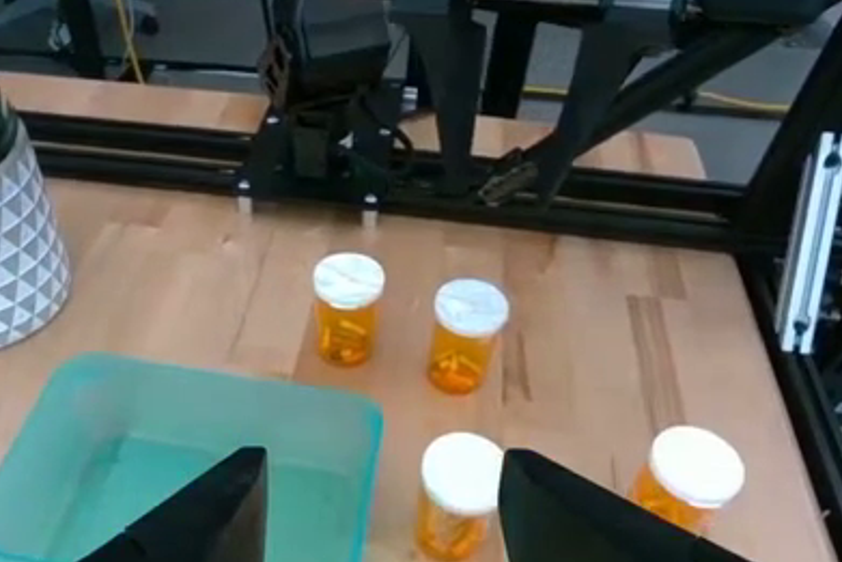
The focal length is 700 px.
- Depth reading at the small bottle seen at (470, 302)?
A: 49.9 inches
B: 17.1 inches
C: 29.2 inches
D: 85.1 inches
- B: 17.1 inches
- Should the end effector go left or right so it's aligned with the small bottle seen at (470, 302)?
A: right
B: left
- A: right
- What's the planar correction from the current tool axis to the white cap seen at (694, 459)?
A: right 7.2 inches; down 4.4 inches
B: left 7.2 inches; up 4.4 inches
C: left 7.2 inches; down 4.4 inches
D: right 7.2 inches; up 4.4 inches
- A: right 7.2 inches; down 4.4 inches
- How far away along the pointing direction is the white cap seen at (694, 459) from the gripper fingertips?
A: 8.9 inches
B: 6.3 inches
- A: 8.9 inches
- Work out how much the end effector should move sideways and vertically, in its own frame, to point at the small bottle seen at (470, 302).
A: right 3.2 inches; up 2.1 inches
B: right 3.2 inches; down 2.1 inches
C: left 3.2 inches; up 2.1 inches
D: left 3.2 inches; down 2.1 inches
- B: right 3.2 inches; down 2.1 inches
